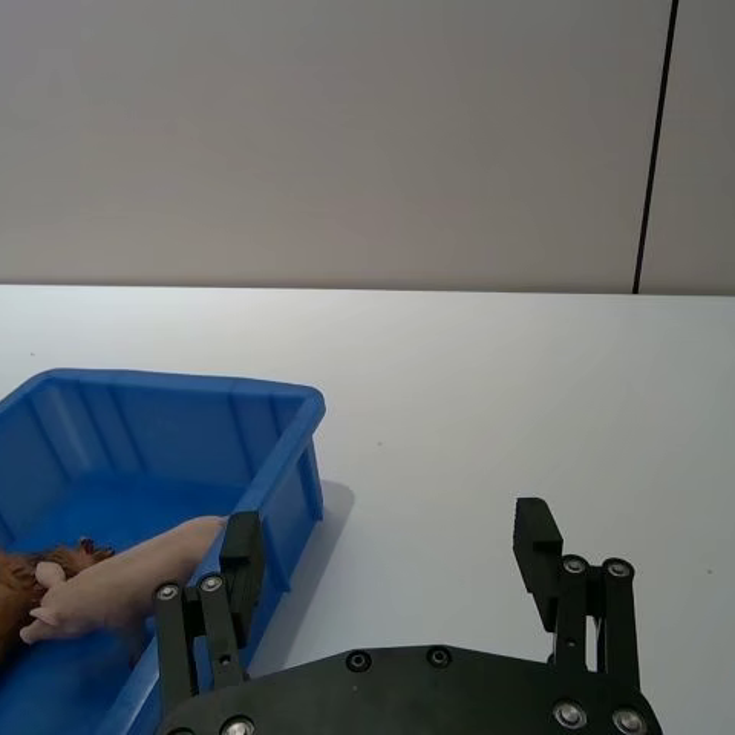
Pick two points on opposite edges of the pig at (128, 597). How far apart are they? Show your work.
True size ≈ 3.3 cm
Edge pixels: (116, 555), (138, 631)
Size in pixels = √((138 - 116)² + (631 - 555)²) = 79 px
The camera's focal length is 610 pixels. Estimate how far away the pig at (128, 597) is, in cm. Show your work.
Depth = focal length · true size / size in pixels = 610 · 3.3 / 79 = 25.5 cm
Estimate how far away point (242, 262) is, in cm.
58.0
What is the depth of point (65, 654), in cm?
26.7
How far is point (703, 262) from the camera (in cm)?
47.8
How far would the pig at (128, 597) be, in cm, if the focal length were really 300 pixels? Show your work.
Depth = focal length · true size / size in pixels = 300 · 3.3 / 79 = 12.5 cm
